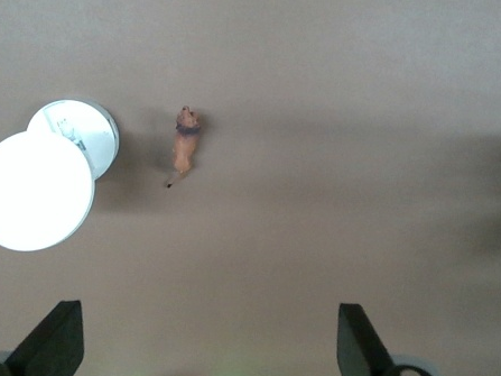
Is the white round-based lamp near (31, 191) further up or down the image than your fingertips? up
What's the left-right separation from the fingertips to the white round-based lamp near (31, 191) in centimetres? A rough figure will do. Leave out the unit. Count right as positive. -19
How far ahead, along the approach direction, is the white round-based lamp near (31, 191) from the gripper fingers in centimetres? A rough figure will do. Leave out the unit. 25
